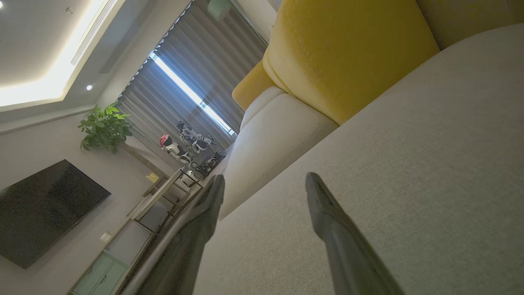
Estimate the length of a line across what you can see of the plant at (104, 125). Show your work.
Physical span ≈ 65.3 cm
Edge pixels: (102, 109), (108, 150)
Span in the image = √((108 − 102)² + (150 − 109)²) = 41 px
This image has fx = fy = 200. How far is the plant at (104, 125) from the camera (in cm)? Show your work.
Depth = focal length × physical span / span in the image = 200 × 65.3 / 41 = 318.5 cm
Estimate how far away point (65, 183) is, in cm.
241.5
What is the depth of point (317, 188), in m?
0.10
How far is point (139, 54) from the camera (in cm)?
346.4
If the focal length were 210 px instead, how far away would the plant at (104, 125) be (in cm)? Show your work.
Depth = focal length × physical span / span in the image = 210 × 65.3 / 41 = 334.5 cm
